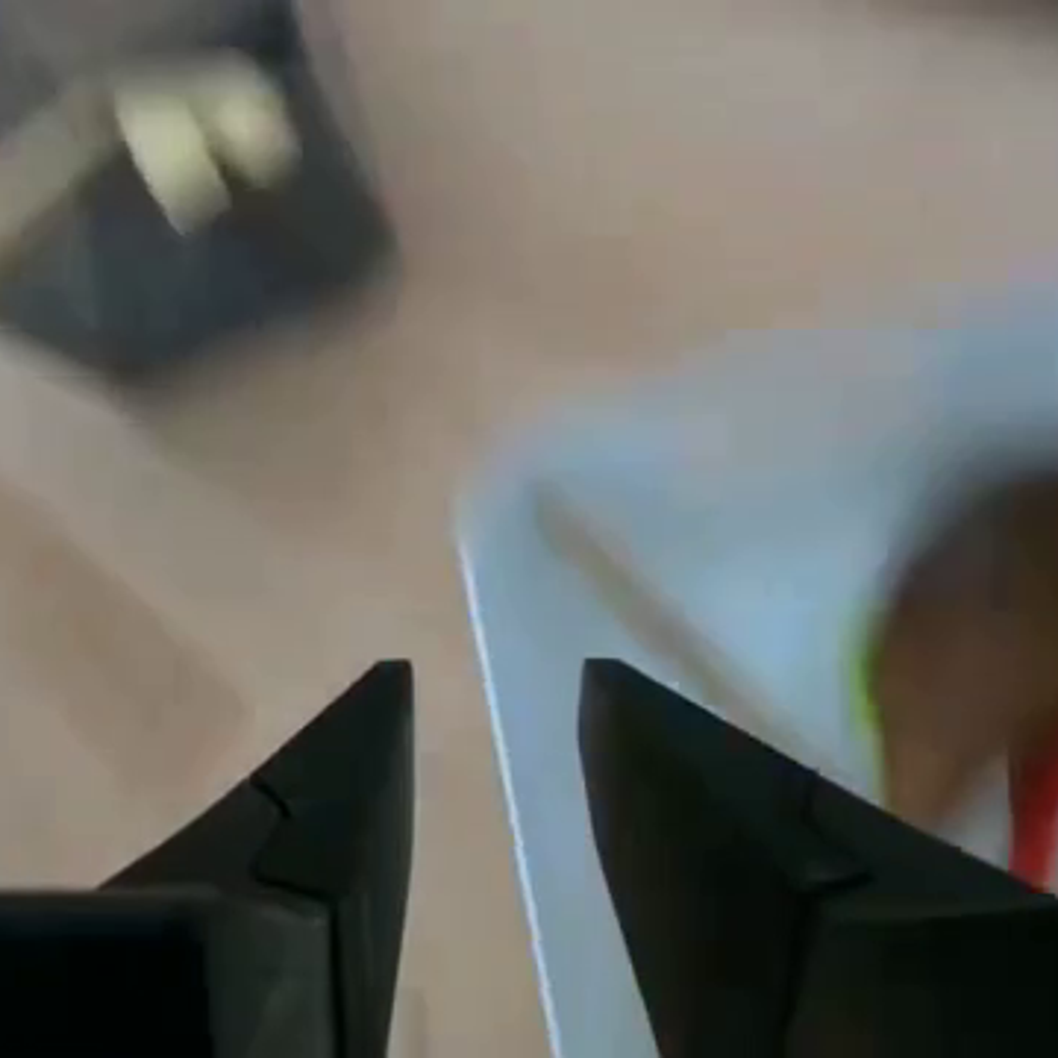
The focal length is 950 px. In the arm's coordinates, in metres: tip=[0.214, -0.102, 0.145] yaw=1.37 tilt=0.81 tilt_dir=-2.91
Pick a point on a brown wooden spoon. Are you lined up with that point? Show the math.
Brown wooden spoon: at (1012, 615)
Spot straight below the gripper: (689, 803)
Error right in the picture ≈ 0.077 m
Error up in the picture ≈ 0.036 m
Picture right, in the arm's axes = (cos(yaw), sin(yaw)) = (cos(1.37), sin(1.37)) = (0.199, 0.980)
Picture up, in the arm's axes = (-sin(yaw), cos(yaw)) = (-0.980, 0.199)
Move = error right × picture right + error up × picture up = 0.077 × (0.199, 0.980) + 0.036 × (-0.980, 0.199) = (-0.020, 0.083) m
Target = tip + move = (0.214, -0.102) + (-0.020, 0.083) = (0.194, -0.019) m
Length of the move = √((-0.020)² + 0.083²) = 0.085 m
Lined up (within 0.02 m)? 0.085 ≥ 0.02, so no
